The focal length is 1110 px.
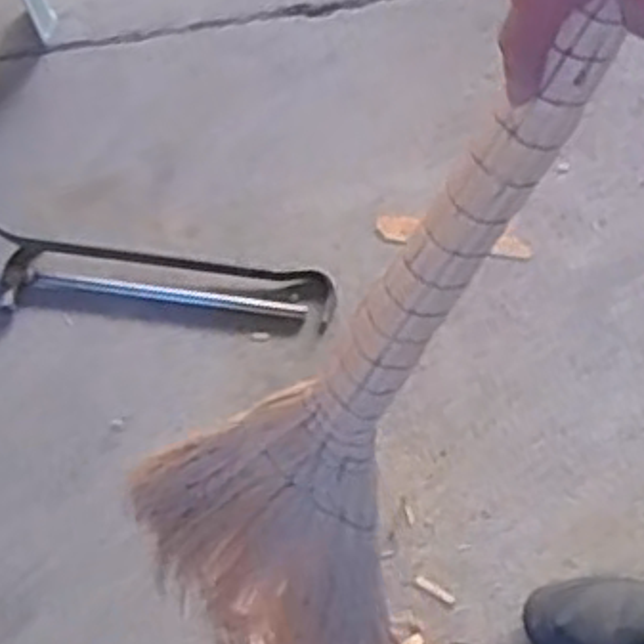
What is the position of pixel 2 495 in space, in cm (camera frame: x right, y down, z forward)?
(-34.7, 18.9, 118.7)

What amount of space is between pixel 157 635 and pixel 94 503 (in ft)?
0.533

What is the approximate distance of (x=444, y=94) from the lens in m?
1.440

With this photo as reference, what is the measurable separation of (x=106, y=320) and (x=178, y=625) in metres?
0.363

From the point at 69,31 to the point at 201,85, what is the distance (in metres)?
0.192

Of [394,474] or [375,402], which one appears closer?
[375,402]

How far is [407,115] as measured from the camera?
1.429 metres

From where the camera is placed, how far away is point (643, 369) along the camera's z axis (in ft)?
4.224

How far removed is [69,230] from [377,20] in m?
0.516

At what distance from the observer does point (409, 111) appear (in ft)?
4.696

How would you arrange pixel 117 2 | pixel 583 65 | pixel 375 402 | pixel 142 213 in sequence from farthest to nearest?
pixel 117 2, pixel 142 213, pixel 375 402, pixel 583 65

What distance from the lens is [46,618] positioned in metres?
1.130

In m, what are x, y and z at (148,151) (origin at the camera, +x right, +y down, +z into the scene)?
(-0.220, -0.215, 1.386)

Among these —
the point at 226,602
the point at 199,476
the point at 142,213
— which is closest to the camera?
the point at 199,476

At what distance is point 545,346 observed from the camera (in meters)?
1.304

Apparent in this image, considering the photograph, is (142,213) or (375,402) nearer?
(375,402)

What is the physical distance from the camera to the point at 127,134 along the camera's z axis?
1396 millimetres

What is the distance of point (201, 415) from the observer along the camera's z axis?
1.255m

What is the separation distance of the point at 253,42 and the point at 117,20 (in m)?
0.185

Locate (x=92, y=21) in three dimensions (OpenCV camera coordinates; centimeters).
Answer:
(-30.8, -40.3, 147.2)

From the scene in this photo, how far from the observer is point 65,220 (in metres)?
1.327

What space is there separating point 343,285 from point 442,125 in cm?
26.1

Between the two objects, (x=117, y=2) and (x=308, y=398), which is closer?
(x=308, y=398)
